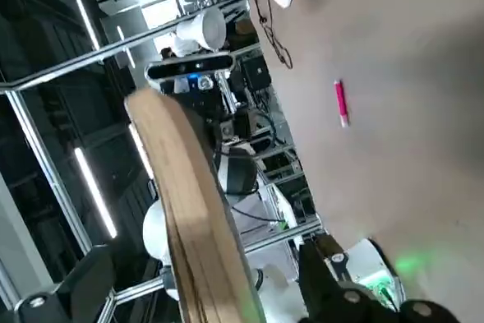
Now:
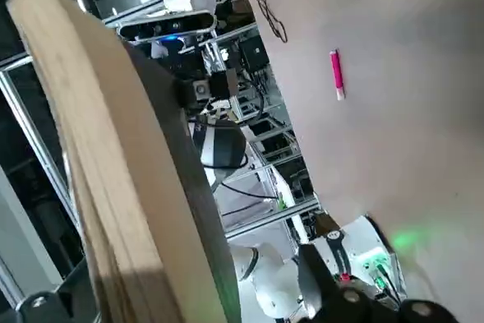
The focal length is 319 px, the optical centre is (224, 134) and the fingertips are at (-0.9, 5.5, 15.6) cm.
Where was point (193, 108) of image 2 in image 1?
[217, 144]
